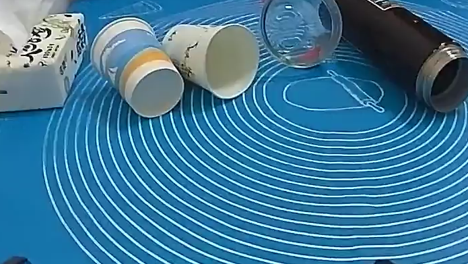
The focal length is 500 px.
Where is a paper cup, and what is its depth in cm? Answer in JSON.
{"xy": [215, 57], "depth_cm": 45.1}
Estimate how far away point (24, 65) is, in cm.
46.3
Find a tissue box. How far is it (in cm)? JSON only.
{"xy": [31, 78], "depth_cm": 46.9}
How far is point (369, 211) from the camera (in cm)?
34.1
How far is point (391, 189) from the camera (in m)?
0.357
